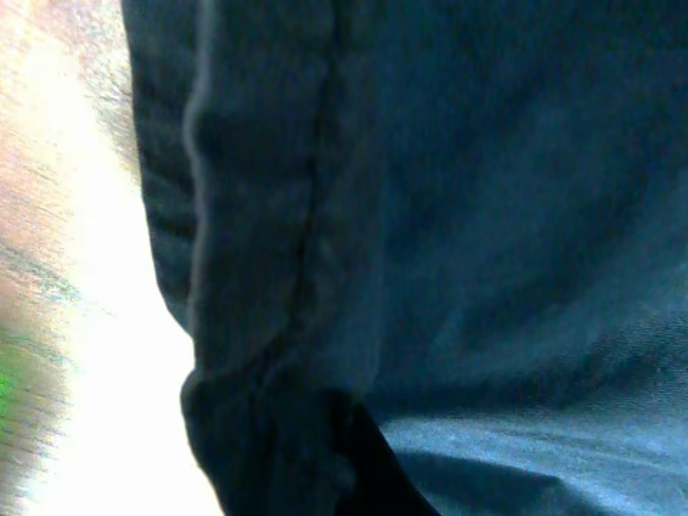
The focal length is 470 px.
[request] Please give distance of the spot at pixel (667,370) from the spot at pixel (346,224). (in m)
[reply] 0.066 meters.
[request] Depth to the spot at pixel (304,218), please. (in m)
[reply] 0.065 meters.
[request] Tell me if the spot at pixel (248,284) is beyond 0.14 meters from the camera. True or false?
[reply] False.
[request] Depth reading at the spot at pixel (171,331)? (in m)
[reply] 0.080 meters.
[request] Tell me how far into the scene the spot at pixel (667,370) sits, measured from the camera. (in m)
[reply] 0.085 meters.
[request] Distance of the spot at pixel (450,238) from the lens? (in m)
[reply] 0.071 meters.
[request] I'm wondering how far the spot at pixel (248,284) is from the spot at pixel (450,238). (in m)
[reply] 0.031 meters.
